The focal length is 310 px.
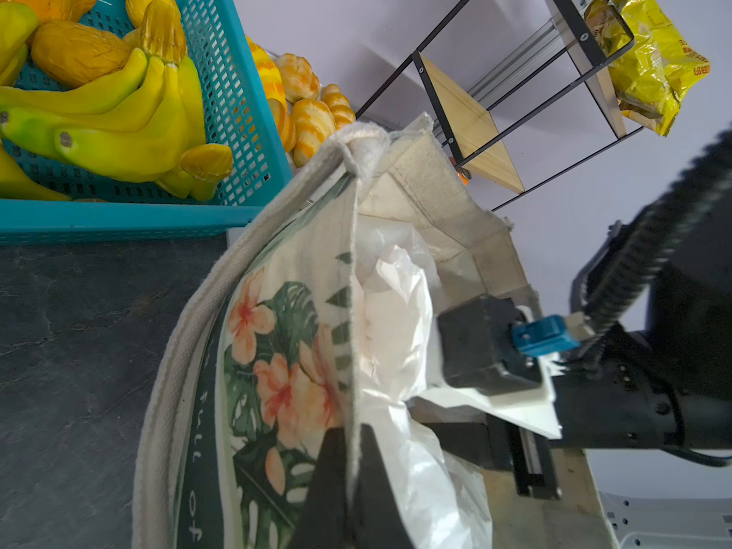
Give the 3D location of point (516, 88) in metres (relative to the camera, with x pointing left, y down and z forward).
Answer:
(-0.321, -0.375, 0.688)

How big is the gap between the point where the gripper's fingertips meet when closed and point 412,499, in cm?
2.7

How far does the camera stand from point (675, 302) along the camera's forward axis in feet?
0.47

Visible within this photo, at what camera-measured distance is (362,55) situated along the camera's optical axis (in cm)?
59.6

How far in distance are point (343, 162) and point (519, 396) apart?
11.1cm

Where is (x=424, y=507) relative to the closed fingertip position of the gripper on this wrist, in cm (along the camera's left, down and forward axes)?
(-2.6, 1.8, 0.3)

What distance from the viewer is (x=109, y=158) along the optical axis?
0.18 metres

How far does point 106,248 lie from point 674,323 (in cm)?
38.2

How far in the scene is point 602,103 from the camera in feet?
1.54

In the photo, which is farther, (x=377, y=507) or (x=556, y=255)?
(x=556, y=255)

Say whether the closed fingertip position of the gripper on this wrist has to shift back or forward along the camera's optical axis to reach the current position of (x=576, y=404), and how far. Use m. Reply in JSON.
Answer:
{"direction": "forward", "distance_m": 0.083}

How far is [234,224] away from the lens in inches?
9.33

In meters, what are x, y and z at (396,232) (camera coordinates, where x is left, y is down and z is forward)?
(-0.019, -0.025, 0.200)

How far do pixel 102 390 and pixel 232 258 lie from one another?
0.653ft

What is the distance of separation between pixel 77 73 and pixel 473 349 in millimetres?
368

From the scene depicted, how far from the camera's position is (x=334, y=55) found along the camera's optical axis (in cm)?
57.2

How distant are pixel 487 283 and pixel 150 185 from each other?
32.4 cm

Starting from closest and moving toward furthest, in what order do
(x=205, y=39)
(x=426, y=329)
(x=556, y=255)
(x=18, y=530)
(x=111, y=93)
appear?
1. (x=426, y=329)
2. (x=18, y=530)
3. (x=111, y=93)
4. (x=205, y=39)
5. (x=556, y=255)

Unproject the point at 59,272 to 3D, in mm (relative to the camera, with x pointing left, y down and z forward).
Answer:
(243, -1, 225)

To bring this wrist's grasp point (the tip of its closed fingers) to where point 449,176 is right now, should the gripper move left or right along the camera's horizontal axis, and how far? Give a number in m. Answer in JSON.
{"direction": "right", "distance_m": 0.056}

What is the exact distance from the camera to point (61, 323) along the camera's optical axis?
0.22 metres

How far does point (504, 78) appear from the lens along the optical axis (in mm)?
748

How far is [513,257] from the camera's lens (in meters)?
0.24

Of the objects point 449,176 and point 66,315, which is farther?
point 66,315

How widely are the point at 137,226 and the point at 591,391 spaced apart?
0.28 meters

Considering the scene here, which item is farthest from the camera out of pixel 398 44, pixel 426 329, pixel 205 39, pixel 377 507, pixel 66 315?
pixel 398 44

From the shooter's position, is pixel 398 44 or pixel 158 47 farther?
pixel 398 44
